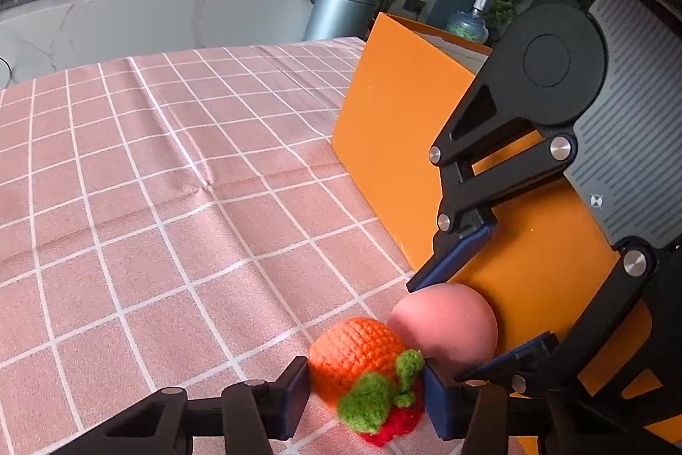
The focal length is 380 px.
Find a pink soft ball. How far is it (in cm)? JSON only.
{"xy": [447, 320], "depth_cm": 16.1}
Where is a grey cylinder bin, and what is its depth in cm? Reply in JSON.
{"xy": [346, 7], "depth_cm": 116.6}
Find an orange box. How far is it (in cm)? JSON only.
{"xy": [546, 260], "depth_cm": 15.5}
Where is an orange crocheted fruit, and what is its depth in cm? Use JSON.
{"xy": [357, 345], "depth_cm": 13.5}
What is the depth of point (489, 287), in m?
0.18
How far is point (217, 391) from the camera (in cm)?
14.2
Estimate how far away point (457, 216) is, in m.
0.16
